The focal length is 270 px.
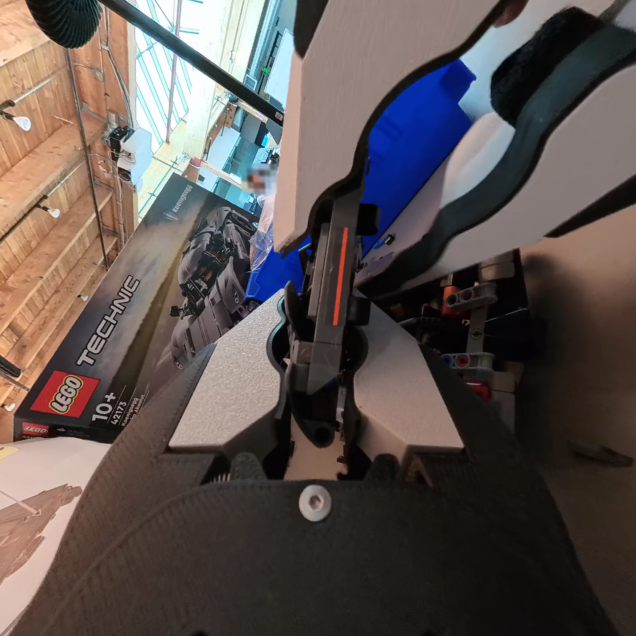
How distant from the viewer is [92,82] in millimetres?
3376

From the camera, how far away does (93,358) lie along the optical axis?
0.291 meters

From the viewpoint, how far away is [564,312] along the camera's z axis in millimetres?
125

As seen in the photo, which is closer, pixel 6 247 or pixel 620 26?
pixel 620 26

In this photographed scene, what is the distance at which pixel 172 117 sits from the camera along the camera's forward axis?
16.175ft

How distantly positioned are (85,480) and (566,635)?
10.06 inches

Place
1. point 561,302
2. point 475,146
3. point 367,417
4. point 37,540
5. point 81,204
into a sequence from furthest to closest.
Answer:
1. point 81,204
2. point 37,540
3. point 561,302
4. point 475,146
5. point 367,417

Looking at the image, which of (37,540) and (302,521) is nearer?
(302,521)

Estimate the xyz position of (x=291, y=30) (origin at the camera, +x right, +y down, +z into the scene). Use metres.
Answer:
(-0.459, -5.008, 4.656)

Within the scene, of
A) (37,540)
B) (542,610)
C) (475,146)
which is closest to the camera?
(542,610)

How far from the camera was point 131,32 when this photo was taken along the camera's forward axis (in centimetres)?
301.1

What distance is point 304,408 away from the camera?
0.265 feet

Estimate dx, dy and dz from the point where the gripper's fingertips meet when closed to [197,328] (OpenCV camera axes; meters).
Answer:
(-0.162, 0.029, 0.207)

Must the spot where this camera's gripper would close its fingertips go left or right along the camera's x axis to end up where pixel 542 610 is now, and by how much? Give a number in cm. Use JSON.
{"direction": "right", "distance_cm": 3.2}

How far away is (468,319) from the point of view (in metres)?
0.140

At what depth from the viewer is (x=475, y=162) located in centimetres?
9.5

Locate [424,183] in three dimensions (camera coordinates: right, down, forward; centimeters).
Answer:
(10.5, -13.3, 26.3)

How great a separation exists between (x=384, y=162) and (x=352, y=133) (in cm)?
21.1

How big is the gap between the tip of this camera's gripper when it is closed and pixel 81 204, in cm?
598.5

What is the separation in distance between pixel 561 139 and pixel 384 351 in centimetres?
6.7

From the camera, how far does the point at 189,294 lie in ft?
1.213

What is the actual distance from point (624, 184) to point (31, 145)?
4901 mm

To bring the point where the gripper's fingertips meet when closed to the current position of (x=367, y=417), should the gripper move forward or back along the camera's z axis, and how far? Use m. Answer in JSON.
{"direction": "back", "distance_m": 0.083}

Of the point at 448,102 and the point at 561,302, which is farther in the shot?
the point at 448,102

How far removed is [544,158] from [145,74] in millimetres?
6181

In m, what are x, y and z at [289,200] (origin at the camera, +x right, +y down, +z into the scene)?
(-0.009, -0.037, 0.084)

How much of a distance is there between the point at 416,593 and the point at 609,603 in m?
0.106
